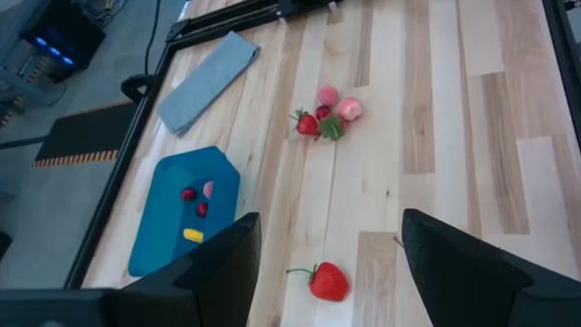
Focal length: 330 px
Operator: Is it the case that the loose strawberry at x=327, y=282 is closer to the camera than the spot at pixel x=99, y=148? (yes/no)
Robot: yes
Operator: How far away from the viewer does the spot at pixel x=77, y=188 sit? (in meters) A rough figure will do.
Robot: 2.31 meters
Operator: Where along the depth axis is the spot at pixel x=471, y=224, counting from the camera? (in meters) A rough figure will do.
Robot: 0.34 meters
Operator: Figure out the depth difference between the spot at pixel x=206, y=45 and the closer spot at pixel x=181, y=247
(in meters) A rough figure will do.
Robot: 0.24 meters
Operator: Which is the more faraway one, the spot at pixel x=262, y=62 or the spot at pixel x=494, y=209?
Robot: the spot at pixel x=262, y=62
